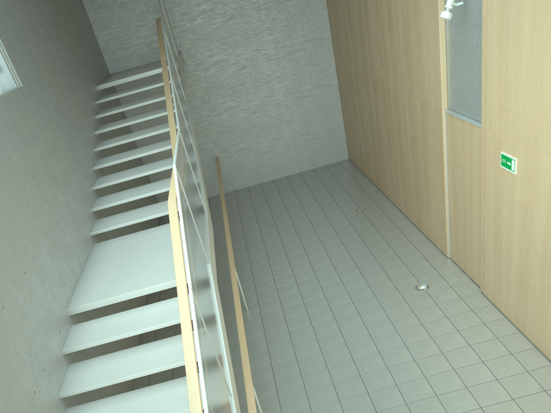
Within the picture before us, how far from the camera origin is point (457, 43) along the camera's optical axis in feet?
20.7

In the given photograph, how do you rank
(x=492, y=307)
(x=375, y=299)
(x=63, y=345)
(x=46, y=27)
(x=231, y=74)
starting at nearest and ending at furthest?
(x=63, y=345), (x=492, y=307), (x=375, y=299), (x=46, y=27), (x=231, y=74)

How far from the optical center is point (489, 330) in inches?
226

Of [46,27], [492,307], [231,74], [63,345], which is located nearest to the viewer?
[63,345]

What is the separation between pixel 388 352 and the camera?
5772 millimetres

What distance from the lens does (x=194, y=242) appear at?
464cm

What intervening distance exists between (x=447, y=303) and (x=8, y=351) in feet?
16.5

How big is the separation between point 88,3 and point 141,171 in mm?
5223

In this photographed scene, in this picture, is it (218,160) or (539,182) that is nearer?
(539,182)

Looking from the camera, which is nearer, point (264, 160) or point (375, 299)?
point (375, 299)

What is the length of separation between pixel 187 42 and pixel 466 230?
7.56 meters

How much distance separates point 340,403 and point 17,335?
3.18 m

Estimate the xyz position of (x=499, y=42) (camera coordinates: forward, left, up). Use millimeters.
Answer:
(5263, -2053, 1434)

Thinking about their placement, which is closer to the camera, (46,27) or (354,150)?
(46,27)

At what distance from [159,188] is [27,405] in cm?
401

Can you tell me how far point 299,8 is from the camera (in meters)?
12.0

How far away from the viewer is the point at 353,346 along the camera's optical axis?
6023 mm

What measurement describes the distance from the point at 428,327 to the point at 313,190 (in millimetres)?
5945

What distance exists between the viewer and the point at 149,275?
5463mm

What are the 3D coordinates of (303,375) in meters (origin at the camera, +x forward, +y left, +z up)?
(5.73, -0.33, -1.94)

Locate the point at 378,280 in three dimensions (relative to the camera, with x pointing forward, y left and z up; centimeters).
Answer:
(739, -150, -105)

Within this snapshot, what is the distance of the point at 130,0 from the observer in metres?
11.5

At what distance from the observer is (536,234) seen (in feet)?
16.4
